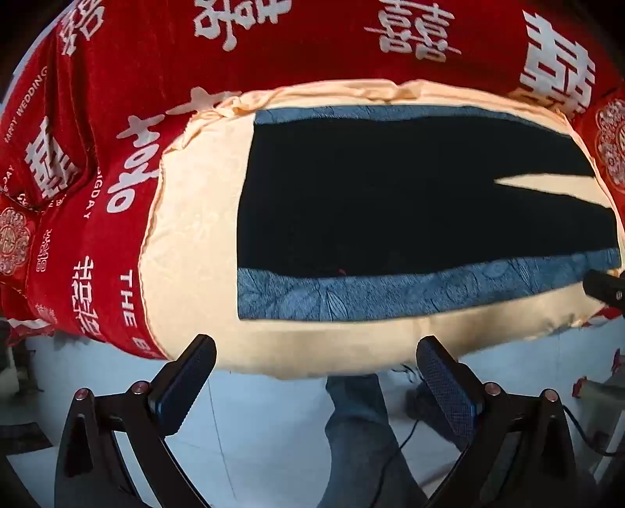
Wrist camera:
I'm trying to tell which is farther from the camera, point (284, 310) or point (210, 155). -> Point (210, 155)
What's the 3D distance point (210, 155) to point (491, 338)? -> 0.575 m
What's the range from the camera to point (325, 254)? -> 0.293 m
